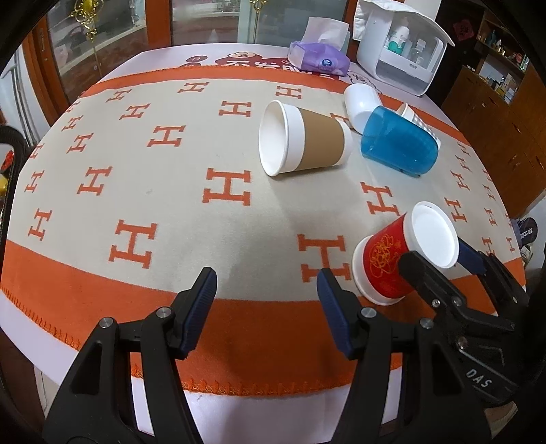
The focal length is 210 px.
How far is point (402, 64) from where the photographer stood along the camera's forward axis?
1.366 ft

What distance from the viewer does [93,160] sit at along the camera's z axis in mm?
209

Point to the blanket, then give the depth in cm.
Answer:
[136,170], 20.8 cm

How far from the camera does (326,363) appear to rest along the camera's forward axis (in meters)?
0.133

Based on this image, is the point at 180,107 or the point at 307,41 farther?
the point at 307,41

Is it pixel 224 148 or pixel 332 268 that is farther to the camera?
pixel 224 148

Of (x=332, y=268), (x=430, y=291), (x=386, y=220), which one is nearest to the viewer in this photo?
(x=430, y=291)

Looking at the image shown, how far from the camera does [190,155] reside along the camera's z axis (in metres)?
0.227

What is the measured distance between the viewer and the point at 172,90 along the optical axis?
0.311 meters

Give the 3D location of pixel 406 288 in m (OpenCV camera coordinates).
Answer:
(0.110, 0.058, 0.132)

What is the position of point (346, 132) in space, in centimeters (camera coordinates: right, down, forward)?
(8.3, -8.8, 20.1)

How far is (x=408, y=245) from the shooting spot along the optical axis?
0.117 meters

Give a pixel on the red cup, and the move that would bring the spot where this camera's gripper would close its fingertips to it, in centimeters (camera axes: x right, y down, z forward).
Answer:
[385,263], offset (9.0, 0.2, 0.9)

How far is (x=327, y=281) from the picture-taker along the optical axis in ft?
0.317

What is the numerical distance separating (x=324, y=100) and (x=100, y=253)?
1.340 ft

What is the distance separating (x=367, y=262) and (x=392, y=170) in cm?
17.3

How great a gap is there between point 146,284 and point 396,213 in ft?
0.896

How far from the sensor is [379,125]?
220 millimetres

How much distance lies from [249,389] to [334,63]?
2.015 feet
